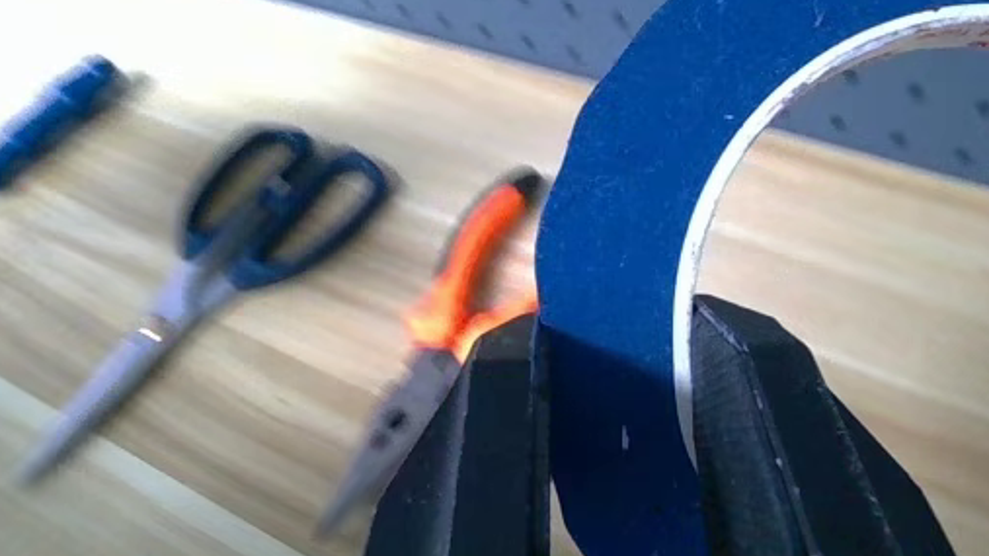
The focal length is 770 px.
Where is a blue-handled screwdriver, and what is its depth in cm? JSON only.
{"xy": [84, 88], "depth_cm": 38.1}
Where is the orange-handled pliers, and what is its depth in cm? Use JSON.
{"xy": [445, 324], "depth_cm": 26.8}
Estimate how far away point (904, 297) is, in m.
0.273
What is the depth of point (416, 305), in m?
0.295
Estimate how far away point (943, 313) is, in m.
0.268
